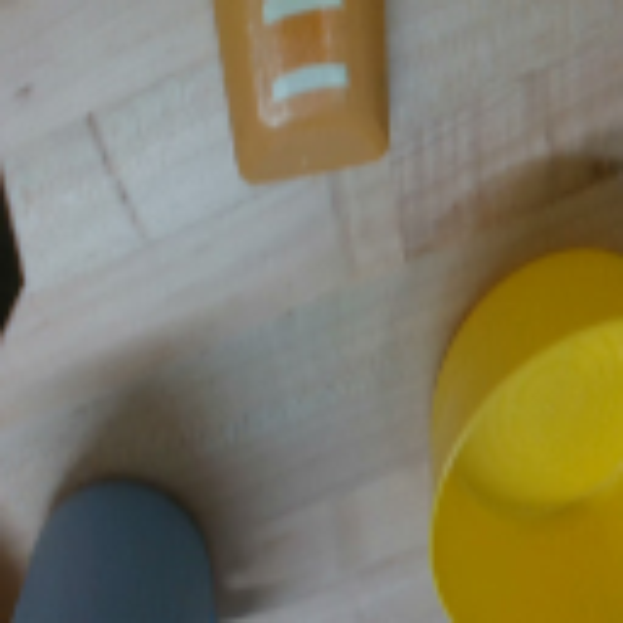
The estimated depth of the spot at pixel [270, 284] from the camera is 20.4 centimeters.
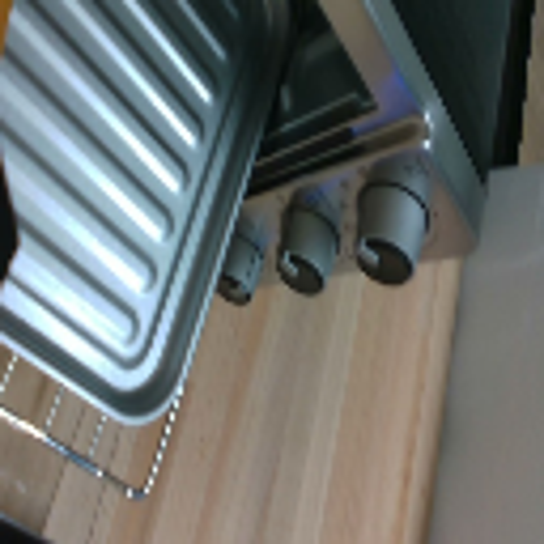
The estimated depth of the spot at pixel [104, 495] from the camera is 34.3 centimeters.
